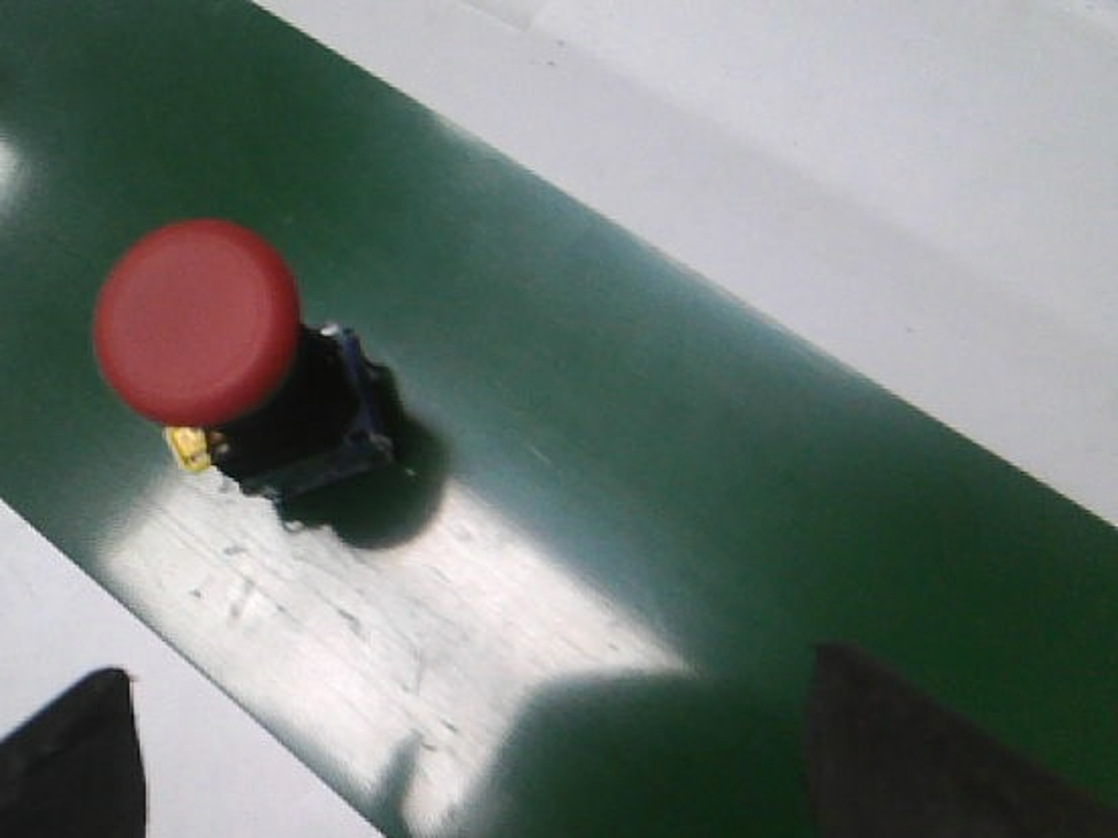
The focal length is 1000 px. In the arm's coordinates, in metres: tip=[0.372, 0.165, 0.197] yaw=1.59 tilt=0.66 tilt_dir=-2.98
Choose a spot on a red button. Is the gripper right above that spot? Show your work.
Red button: at (197, 308)
Going straight down, the gripper lands at: (544, 751)
Error right in the picture ≈ -0.050 m
Error up in the picture ≈ 0.071 m
Picture right, in the arm's axes = (cos(yaw), sin(yaw)) = (cos(1.59), sin(1.59)) = (-0.019, 1.000)
Picture up, in the arm's axes = (-sin(yaw), cos(yaw)) = (-1.000, -0.019)
Move = error right × picture right + error up × picture up = -0.050 × (-0.019, 1.000) + 0.071 × (-1.000, -0.019) = (-0.070, -0.051) m
Goal = tip + move = (0.372, 0.165) + (-0.070, -0.051) = (0.302, 0.114) m
Length of the move = √((-0.070)² + (-0.051)²) = 0.087 m
Lined up (within 0.02 m)? 0.087 ≥ 0.02, so no
